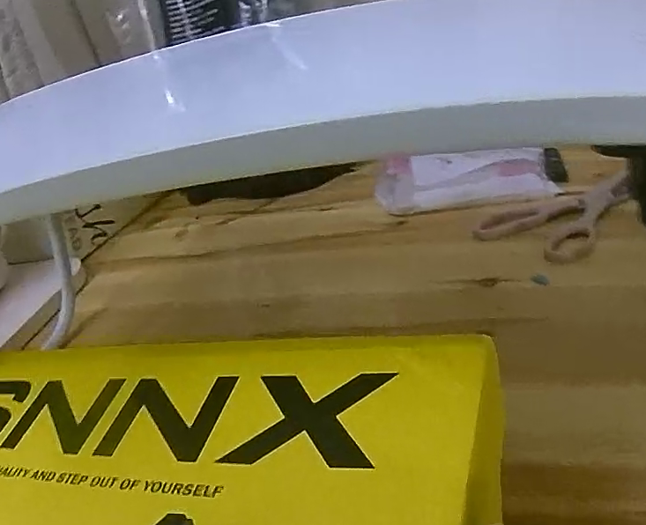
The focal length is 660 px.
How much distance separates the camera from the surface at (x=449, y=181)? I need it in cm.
Approximately 59.6 cm.
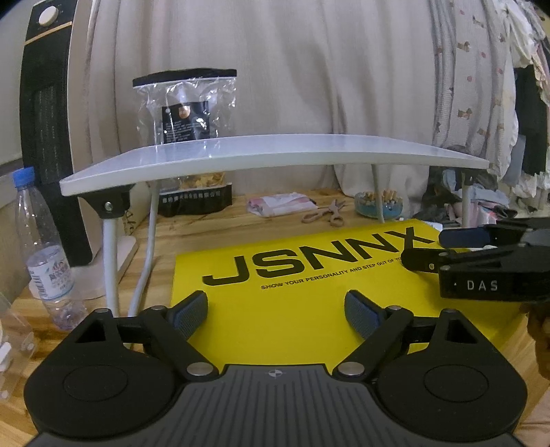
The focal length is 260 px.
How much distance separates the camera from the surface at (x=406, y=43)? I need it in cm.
Approximately 63.0 cm.
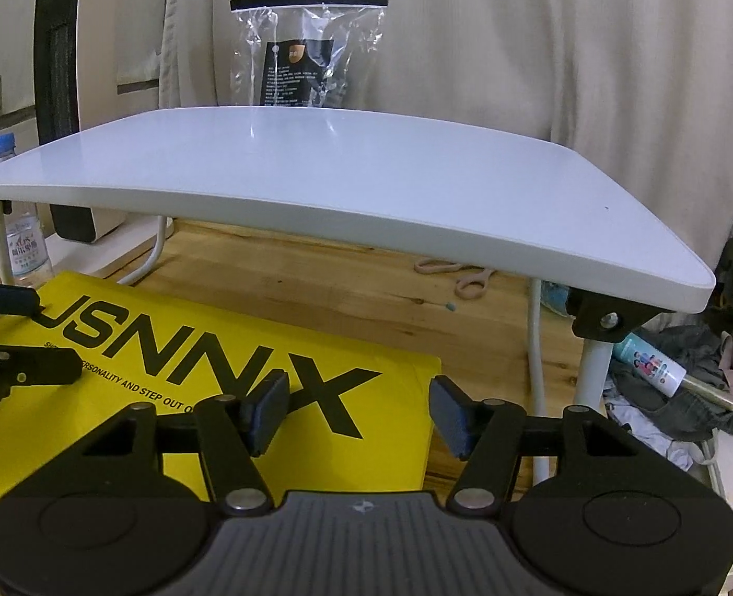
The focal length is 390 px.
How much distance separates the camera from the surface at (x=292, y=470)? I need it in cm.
Approximately 13.3 cm.
